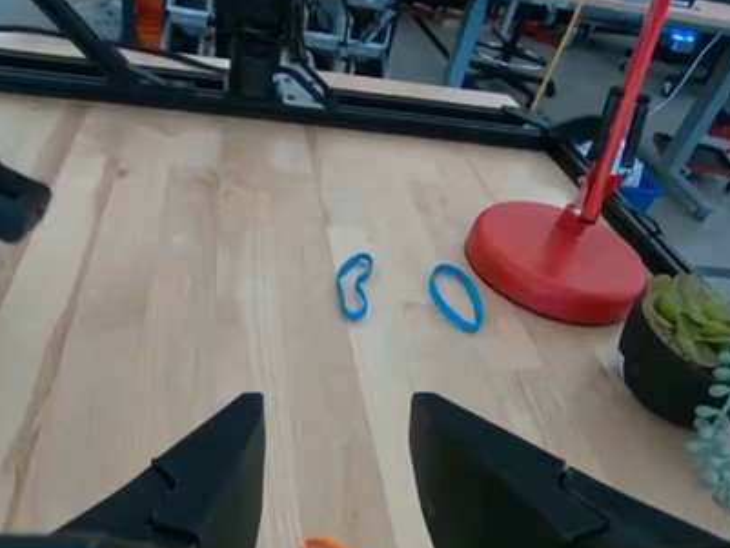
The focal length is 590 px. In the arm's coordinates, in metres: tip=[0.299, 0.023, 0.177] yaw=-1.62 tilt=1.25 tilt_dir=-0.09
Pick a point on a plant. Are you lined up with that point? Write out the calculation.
Plant: pixel (701, 323)
Spot straight below the gripper: below the picture
Gap right in the picture ~ 0.261 m
Gap up in the picture ~ 0.196 m
Picture right, in the arm's axes = (cos(yaw), sin(yaw)) = (cos(-1.62), sin(-1.62)) = (-0.049, -0.999)
Picture up, in the arm's axes = (-sin(yaw), cos(yaw)) = (0.999, -0.049)
Move = gap right * picture right + gap up * picture up = 0.261 * (-0.049, -0.999) + 0.196 * (0.999, -0.049) = (0.183, -0.270) m
Target = tip + move = (0.299, 0.023) + (0.183, -0.270) = (0.482, -0.247) m
Length of the move = sqrt(0.183**2 + (-0.270)**2) = 0.326 m
Lined up (within 0.02 m)? 0.326 >= 0.02, so no
